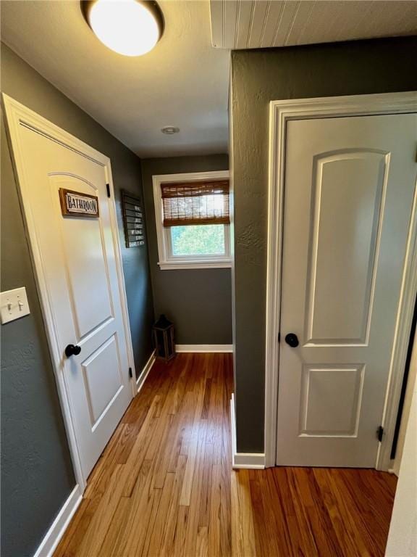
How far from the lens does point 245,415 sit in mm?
1377

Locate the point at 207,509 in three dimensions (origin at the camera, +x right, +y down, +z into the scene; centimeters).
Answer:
(-1, 128, 123)

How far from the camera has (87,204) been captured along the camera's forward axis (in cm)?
148

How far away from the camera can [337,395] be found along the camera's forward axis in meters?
1.32

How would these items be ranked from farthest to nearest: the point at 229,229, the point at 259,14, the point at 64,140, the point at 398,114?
the point at 229,229, the point at 64,140, the point at 398,114, the point at 259,14

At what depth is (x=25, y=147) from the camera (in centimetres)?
102

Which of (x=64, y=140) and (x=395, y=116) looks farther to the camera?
(x=64, y=140)

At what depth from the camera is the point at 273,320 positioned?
1226mm

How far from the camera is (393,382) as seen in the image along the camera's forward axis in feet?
4.15

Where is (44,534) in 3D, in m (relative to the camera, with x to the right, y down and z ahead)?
(-0.79, 1.23, 1.07)

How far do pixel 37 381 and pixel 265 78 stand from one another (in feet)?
5.87

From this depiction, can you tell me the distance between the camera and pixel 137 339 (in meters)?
2.29

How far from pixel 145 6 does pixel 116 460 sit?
238 cm

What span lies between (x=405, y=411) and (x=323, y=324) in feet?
2.34

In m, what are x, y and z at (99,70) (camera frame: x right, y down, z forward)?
(-0.56, -1.06, 1.14)

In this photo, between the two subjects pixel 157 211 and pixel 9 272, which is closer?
pixel 9 272

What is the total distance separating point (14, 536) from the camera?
0.93 metres

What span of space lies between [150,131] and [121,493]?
2.56 meters

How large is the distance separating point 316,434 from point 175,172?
104 inches

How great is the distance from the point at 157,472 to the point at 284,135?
2085mm

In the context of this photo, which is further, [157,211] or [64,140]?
[157,211]

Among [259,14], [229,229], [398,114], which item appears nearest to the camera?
[259,14]

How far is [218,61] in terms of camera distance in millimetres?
1116
